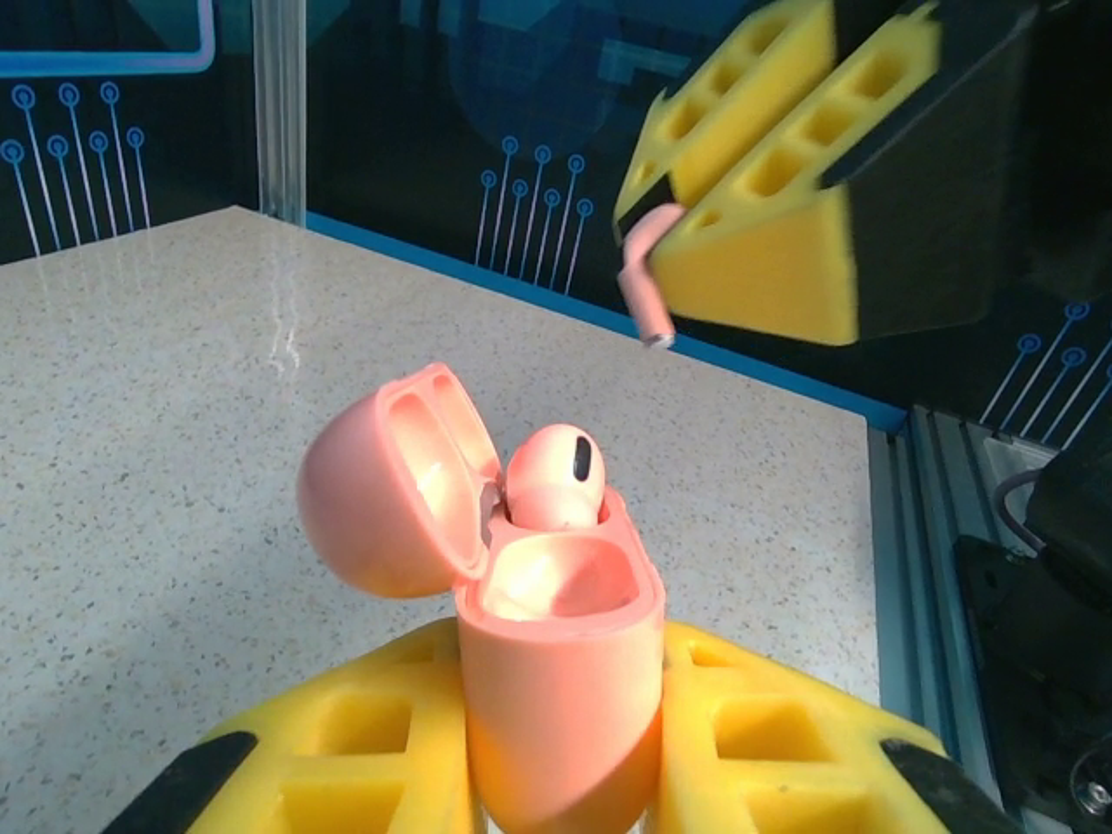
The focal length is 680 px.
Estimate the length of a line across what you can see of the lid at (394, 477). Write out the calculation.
Physical span ~ 2.0 cm
Edge pixels: (356, 402), (450, 589)
Span in pixels = sqrt((450 - 356)**2 + (589 - 402)**2) = 209 px
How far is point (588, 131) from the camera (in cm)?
65.4
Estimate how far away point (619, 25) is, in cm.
60.4
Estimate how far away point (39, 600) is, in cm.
30.1
